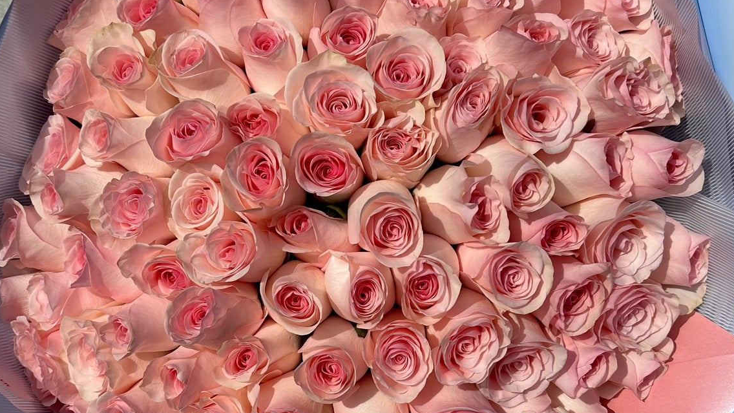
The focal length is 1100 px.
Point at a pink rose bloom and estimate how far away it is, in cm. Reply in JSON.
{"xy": [507, 274], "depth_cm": 58.9}
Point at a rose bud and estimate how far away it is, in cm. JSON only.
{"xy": [230, 254], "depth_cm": 58.2}
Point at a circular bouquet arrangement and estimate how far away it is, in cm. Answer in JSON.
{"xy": [355, 199], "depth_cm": 58.9}
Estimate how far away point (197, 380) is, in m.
0.607
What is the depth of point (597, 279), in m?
0.622
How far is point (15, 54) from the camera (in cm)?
68.1
